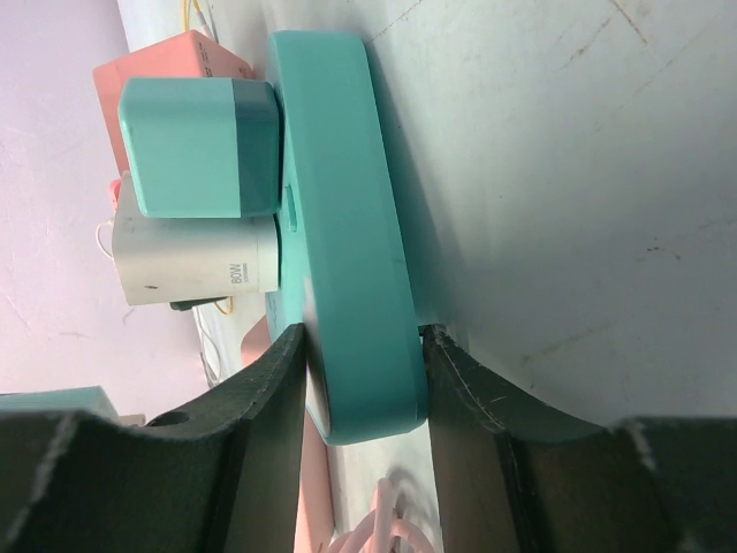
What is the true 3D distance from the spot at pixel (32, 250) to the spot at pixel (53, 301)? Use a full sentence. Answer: As the crow flies, the spot at pixel (32, 250) to the spot at pixel (53, 301) is 9.5 cm.
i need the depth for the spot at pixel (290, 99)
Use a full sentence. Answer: The camera sees the spot at pixel (290, 99) at a depth of 13.0 cm.
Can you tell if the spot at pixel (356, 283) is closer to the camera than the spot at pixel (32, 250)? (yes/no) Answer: yes
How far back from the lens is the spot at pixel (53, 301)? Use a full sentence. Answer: The camera sees the spot at pixel (53, 301) at a depth of 80.0 cm.
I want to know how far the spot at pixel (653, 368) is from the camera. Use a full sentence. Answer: Seen from the camera, the spot at pixel (653, 368) lies at a depth of 8.7 cm.
